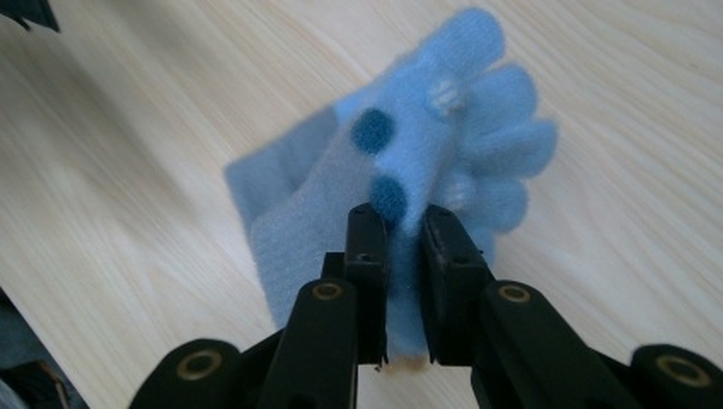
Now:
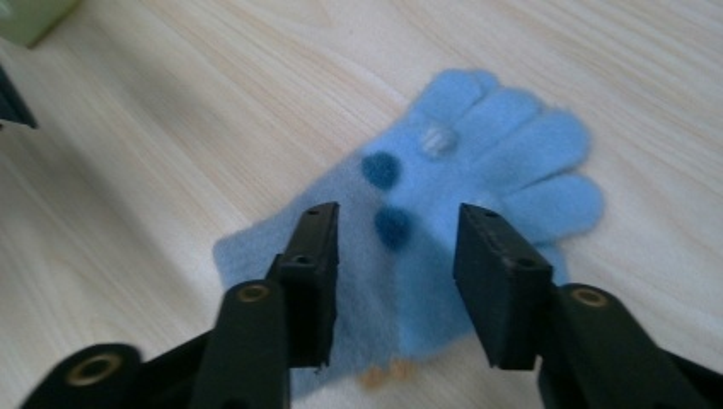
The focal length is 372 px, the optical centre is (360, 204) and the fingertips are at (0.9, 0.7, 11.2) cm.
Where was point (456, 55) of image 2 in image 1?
[405, 40]
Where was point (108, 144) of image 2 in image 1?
[110, 67]
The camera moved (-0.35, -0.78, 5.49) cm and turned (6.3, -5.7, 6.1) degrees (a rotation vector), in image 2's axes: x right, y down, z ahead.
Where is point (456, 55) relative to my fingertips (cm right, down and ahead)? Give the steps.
Same point in image 1: (405, 40)
Lens distortion: small
Corrected for the turn = (405, 40) rotated by (-6.3, 5.7, -6.1) degrees = (425, 79)
Parallax in x = 425 - 456 = -31 px
Pixels from centre = 425 - 360 = 65 px
Depth = (focal length × move right - pixels from centre × move ahead) / parallax = (372 × (-0.35) - 65 × 5.49) / (-31) = (-130.2 - 356.85) / (-31) = -487.05 / (-31) = 15.7 cm
Right of the camera = (x - centre x) × depth / focal length = (456 - 360) × 15.7 / 372 = 4.1 cm
Down from the camera = (y - centre y) × depth / focal length = (55 - 204) × 15.7 / 372 = -6.3 cm
From the fingertips = (right, down, depth) - fingertips = (4.1, -6.3, 15.7) - (0.9, 0.7, 11.2) = (3.2, -7.0, 4.5) cm
Would closing now pinch that exact spot? no
